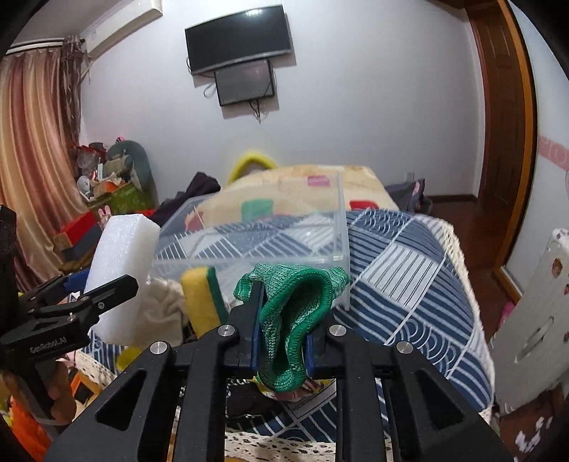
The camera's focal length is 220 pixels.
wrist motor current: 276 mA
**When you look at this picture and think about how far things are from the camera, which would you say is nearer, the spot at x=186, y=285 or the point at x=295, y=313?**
the point at x=295, y=313

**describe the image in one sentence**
A gripper's view of a bedroom, with a green fabric item at the jaws in front of a bed that has a blue and white patterned cover, a clear plastic bin and assorted items on it, and a screen mounted on the wall behind.

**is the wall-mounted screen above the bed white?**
No, the wall-mounted screen is black.

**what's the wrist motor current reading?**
276 mA

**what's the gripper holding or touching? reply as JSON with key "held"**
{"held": "green fabric item"}

